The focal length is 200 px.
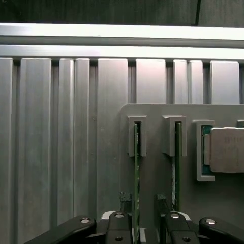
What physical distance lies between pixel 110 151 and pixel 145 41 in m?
0.12

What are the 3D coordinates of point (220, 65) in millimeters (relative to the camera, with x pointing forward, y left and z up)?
(208, -106, 61)

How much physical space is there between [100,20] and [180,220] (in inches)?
45.23

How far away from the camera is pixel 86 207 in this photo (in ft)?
0.67

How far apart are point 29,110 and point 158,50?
0.487 ft

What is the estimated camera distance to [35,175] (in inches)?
8.15

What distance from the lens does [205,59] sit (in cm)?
20.9

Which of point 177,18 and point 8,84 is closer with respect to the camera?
point 8,84

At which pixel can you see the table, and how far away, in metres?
(32, 152), 0.208 metres

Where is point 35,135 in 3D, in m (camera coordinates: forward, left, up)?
(0.209, 0.088, -0.014)

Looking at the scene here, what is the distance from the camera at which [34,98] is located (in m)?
0.21

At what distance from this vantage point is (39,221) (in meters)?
0.20

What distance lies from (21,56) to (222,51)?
21.2 cm

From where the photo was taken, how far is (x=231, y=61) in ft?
0.68

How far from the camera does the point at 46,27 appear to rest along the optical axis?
21.3cm

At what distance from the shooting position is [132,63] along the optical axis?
0.21 m

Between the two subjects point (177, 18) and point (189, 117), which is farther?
point (177, 18)
